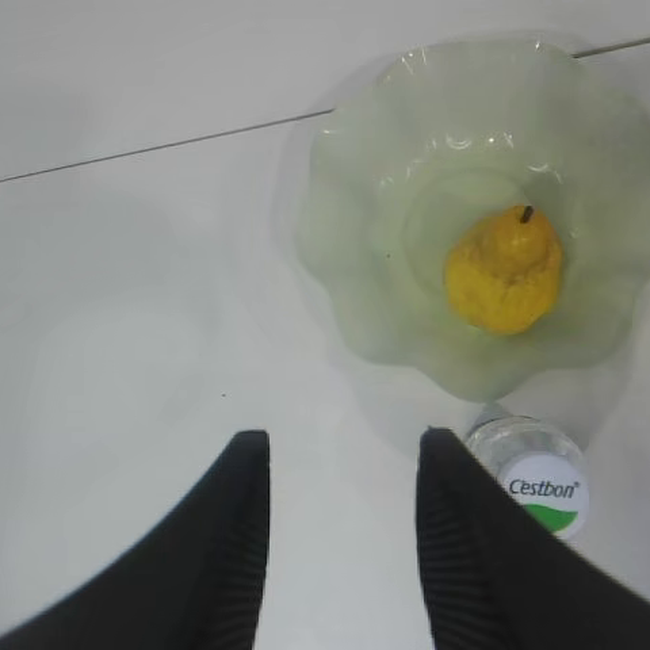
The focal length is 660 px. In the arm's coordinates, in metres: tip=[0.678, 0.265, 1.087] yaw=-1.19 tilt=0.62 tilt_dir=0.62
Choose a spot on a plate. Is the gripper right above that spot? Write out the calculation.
Plate: at (356, 271)
Spot straight below the gripper: (416, 466)
Error right in the image ≈ -0.034 m
Error up in the image ≈ 0.120 m
Image right, in the arm's axes = (cos(yaw), sin(yaw)) = (cos(-1.19), sin(-1.19)) = (0.372, -0.928)
Image up, in the arm's axes = (-sin(yaw), cos(yaw)) = (0.928, 0.372)
Move = error right × image right + error up × image up = -0.034 × (0.372, -0.928) + 0.120 × (0.928, 0.372) = (0.099, 0.076) m
New position = tip + move = (0.678, 0.265) + (0.099, 0.076) = (0.777, 0.341) m
Length of the move = √(0.099² + 0.076²) = 0.125 m
Lined up (within 0.02 m)? 0.125 ≥ 0.02, so no
